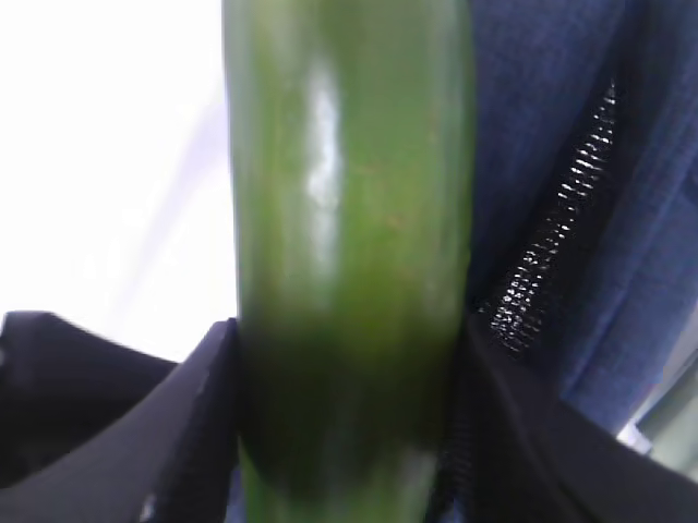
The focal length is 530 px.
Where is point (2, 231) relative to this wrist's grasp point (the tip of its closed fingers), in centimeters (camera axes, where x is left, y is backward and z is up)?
(20.4, -19.6, 3.1)

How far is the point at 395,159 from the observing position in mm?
84

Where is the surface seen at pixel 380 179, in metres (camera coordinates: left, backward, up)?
(-0.005, -0.085, 0.010)

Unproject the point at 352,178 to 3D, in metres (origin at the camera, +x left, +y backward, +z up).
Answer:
(0.000, -0.085, 0.010)

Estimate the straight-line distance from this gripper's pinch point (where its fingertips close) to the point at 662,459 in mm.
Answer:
174

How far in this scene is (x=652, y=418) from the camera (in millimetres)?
232

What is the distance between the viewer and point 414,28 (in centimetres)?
8.1

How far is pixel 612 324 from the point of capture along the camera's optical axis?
0.142 meters

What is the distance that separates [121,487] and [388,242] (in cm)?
5.0

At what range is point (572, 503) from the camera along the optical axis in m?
0.059

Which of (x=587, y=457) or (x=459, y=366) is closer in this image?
(x=587, y=457)

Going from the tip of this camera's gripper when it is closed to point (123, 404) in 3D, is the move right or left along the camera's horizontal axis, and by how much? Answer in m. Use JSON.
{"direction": "left", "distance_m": 0.047}

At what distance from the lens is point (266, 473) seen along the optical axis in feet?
0.354

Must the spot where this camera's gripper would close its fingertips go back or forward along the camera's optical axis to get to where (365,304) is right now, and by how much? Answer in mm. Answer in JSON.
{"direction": "back", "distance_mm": 30}

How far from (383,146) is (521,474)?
0.169ft

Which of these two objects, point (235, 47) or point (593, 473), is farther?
point (235, 47)

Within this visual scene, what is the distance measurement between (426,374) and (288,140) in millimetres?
50

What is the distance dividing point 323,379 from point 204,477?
0.081ft

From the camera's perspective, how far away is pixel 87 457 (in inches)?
2.70

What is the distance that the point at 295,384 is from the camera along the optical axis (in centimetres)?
9.7

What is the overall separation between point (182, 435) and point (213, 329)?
36 millimetres

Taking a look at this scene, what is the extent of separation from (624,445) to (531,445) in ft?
0.042

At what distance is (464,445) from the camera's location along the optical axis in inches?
4.04

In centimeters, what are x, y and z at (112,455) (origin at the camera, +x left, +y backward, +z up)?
(3.0, -6.9, -2.7)
